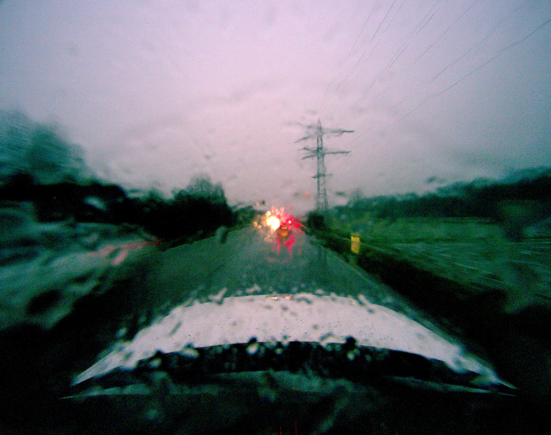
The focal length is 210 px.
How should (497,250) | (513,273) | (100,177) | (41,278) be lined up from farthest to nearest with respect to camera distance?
(497,250), (100,177), (513,273), (41,278)

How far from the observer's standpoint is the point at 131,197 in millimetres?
17071

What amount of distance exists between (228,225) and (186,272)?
3377 centimetres

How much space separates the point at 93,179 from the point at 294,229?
16.6 metres

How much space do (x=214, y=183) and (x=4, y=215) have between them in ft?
94.0

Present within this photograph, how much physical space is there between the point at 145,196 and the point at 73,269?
1721 centimetres

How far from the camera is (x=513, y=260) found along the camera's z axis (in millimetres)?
15259

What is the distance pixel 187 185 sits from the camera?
35066mm

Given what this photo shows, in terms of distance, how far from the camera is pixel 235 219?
4619cm

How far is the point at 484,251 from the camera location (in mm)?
18744

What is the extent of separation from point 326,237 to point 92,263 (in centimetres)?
1312

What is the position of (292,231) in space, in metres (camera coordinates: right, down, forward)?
(1.29, 1.40, 19.78)

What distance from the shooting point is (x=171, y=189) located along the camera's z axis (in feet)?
94.6

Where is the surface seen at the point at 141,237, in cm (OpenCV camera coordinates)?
(-299, 46, 448)

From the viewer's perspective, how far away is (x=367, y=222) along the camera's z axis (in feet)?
27.6

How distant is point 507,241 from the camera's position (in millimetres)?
25503

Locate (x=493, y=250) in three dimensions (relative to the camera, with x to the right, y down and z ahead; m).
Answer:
(20.56, 3.19, 19.77)

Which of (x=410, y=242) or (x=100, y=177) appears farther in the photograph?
(x=410, y=242)

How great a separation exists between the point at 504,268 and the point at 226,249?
1748 centimetres

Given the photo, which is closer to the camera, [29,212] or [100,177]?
[29,212]

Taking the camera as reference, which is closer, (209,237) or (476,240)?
(209,237)

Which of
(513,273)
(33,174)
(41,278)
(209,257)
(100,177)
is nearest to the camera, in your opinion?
(41,278)

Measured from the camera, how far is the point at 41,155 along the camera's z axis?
1002 cm
